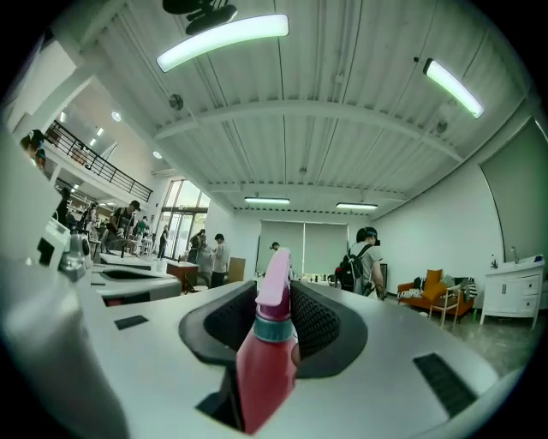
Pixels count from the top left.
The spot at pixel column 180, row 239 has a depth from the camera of 5.4 metres.
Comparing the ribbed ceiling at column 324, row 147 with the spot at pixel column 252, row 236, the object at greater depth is the spot at pixel column 252, row 236.
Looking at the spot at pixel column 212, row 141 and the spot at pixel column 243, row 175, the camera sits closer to the spot at pixel column 212, row 141.
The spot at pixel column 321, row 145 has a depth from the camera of 1.9 metres.
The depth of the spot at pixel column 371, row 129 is 1.4 metres.
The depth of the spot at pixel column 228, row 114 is 1.3 metres.
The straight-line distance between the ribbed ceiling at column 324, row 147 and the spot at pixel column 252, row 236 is 4.0 metres.
